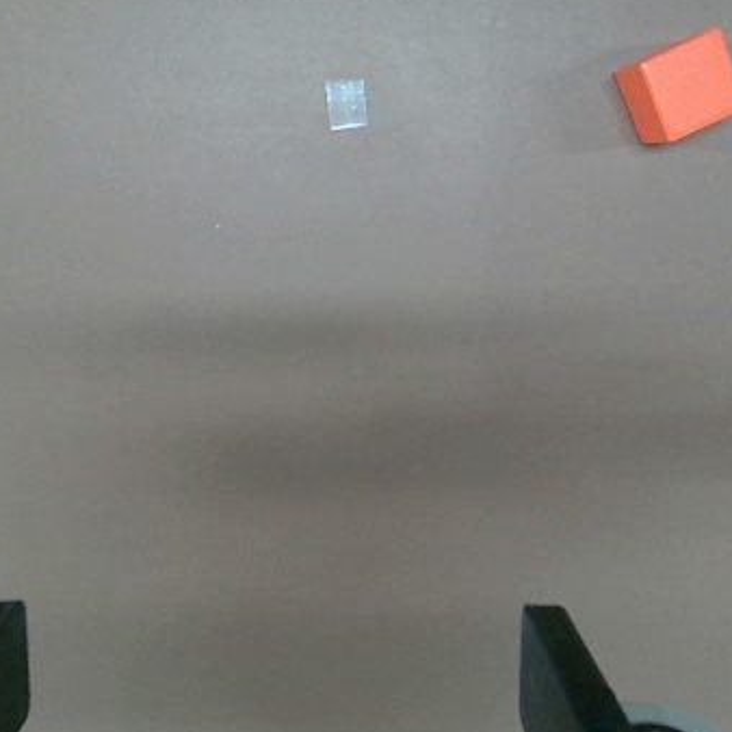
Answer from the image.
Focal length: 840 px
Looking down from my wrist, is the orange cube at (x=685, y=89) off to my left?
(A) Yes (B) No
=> B
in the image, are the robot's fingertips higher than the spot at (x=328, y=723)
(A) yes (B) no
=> A
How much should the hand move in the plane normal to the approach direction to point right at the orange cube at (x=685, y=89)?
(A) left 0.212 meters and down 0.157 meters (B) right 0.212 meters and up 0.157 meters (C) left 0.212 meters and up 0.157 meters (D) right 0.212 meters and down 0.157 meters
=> B
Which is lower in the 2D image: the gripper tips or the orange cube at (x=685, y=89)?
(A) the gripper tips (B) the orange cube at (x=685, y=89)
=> A
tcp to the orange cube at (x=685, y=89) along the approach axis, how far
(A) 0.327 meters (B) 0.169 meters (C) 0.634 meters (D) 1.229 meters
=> A
